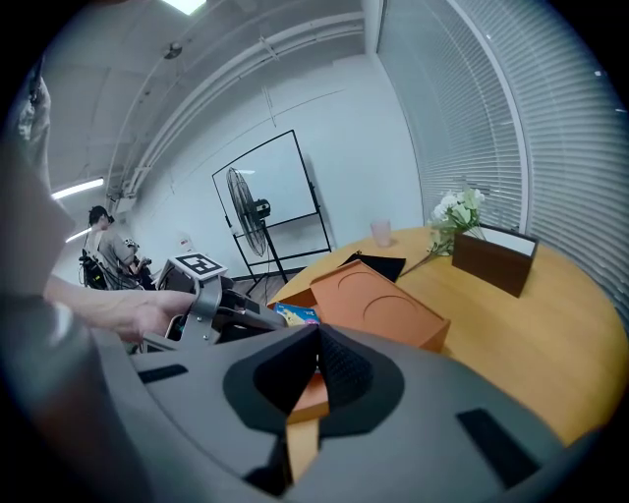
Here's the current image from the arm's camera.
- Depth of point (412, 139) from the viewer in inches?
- 40.8 in
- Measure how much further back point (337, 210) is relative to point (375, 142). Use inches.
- 17.8 in
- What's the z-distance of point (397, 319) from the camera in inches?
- 7.3 in
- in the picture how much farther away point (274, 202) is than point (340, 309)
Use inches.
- 53.4 in
